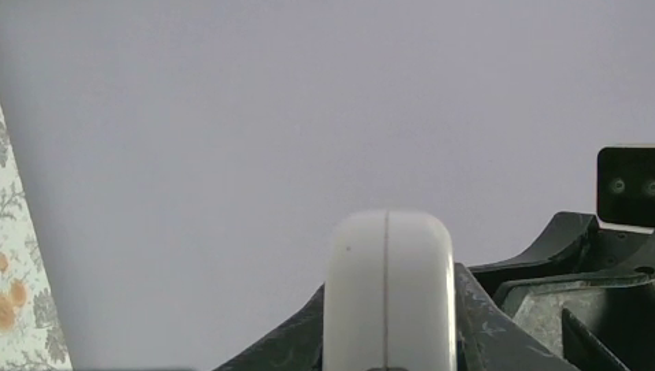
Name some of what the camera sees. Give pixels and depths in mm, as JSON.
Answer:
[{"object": "remote control", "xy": [389, 330], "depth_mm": 69}]

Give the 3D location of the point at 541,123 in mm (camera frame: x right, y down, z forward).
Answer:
(297, -86, 785)

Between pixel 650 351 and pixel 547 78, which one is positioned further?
pixel 547 78

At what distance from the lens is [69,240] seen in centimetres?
77.9

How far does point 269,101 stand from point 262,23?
100mm

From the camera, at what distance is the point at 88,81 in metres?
0.777

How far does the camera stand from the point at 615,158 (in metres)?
0.280

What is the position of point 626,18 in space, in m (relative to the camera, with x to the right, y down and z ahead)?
(0.421, -0.236, 0.780)

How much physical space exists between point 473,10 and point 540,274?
626 mm

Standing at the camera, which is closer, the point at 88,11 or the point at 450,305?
the point at 450,305

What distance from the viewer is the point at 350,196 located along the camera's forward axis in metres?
0.788

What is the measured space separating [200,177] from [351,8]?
293mm

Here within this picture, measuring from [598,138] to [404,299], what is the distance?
31.86 inches

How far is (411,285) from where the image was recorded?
0.230ft

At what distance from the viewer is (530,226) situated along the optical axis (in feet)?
2.578

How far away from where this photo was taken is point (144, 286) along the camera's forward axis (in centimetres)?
78.3

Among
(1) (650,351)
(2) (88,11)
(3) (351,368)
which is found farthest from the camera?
(2) (88,11)

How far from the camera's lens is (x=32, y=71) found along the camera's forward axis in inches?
30.50
